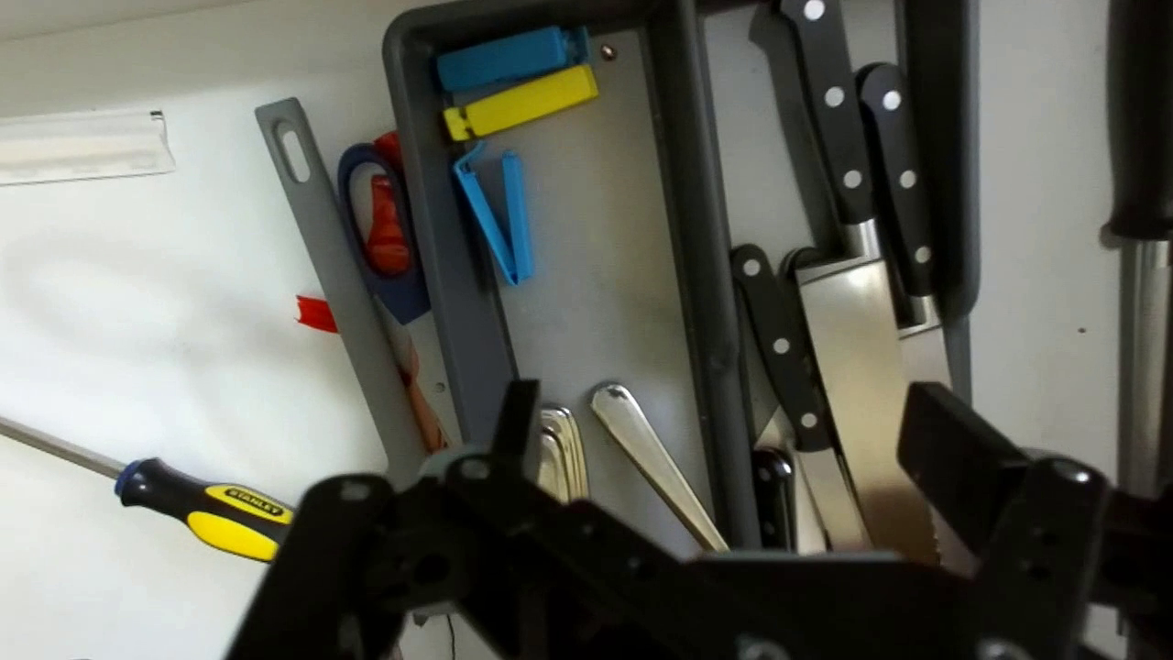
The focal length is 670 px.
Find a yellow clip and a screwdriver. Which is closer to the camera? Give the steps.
Yellow clip: at (523, 101), depth ≈ 27.8 cm
Screwdriver: at (206, 510), depth ≈ 32.4 cm
Comparison: 27.8 < 32.4
Closer to the camera: yellow clip
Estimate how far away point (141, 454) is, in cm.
34.1
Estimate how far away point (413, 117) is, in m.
0.250
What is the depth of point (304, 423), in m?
0.336
